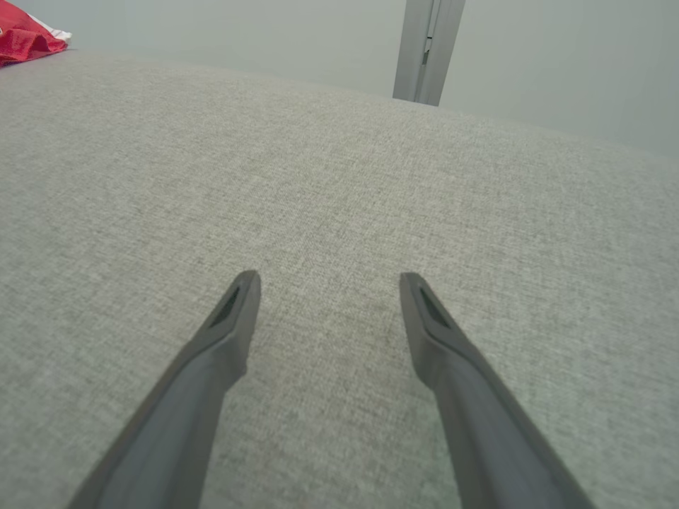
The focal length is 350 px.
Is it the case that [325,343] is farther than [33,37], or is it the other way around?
[33,37]

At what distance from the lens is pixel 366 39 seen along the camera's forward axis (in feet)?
1.730

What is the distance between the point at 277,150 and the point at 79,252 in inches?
4.14

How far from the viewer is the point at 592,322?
0.117 metres

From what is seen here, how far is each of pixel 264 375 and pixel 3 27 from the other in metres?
0.452

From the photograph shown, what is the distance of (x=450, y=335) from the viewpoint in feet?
0.269

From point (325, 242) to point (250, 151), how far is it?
0.268 feet

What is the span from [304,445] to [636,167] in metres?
0.241

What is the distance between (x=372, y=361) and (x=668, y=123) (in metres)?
0.605

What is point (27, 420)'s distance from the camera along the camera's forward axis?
8.4 centimetres

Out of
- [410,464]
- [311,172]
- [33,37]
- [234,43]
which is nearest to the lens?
[410,464]

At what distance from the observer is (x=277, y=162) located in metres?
0.177

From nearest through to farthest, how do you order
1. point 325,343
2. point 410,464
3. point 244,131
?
point 410,464 → point 325,343 → point 244,131

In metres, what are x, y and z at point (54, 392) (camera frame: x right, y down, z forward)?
(-0.079, 0.038, 0.090)

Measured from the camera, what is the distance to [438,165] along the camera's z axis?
18.6 centimetres

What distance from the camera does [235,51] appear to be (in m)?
0.602

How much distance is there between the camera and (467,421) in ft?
0.220

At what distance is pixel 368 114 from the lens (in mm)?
239

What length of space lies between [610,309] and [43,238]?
8.30 inches

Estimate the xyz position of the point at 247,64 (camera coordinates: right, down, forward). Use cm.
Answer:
(-16.3, -33.9, 60.9)

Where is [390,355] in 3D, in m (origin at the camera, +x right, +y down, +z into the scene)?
(0.015, 0.029, 0.103)

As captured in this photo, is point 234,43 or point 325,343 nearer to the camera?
point 325,343

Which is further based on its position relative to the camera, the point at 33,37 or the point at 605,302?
the point at 33,37
